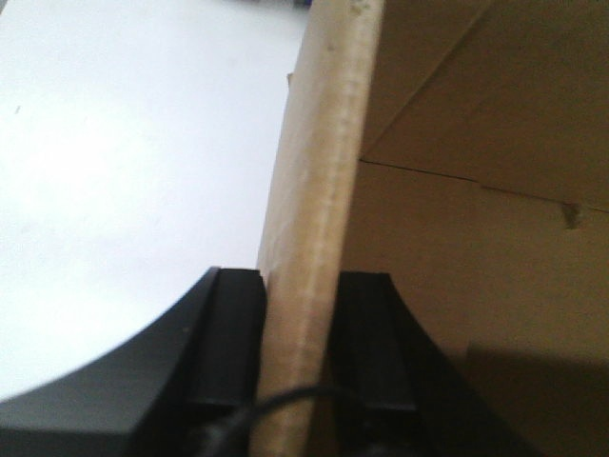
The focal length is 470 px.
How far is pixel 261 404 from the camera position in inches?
3.06

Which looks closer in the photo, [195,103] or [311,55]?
[311,55]

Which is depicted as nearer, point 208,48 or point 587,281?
point 587,281

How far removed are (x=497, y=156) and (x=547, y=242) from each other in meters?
0.094

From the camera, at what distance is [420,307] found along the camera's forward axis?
0.322 m

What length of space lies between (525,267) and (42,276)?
394 millimetres

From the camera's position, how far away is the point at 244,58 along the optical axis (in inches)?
22.68

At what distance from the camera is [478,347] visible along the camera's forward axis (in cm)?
32.3

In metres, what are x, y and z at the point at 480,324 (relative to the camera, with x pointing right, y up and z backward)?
(0.129, -0.081, -0.328)

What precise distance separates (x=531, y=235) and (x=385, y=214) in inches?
4.63

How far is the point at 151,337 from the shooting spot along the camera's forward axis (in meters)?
0.079

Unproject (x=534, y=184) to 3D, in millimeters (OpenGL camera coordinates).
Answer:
(177, 17, -350)

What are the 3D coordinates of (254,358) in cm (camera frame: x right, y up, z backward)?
(-0.7, -2.7, -8.3)

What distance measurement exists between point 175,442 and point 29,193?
0.449 m

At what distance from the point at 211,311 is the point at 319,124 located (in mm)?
42

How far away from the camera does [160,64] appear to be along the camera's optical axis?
55.1cm

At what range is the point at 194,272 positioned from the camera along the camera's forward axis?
439 mm

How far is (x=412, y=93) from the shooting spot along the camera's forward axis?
0.799 ft

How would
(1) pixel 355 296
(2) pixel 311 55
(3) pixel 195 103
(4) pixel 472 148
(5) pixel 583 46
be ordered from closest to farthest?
(1) pixel 355 296 < (2) pixel 311 55 < (5) pixel 583 46 < (4) pixel 472 148 < (3) pixel 195 103

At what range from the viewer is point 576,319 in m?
0.341

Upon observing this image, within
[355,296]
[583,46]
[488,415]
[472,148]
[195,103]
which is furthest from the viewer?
[195,103]

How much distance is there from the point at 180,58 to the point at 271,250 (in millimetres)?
495

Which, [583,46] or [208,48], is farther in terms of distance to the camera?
[208,48]
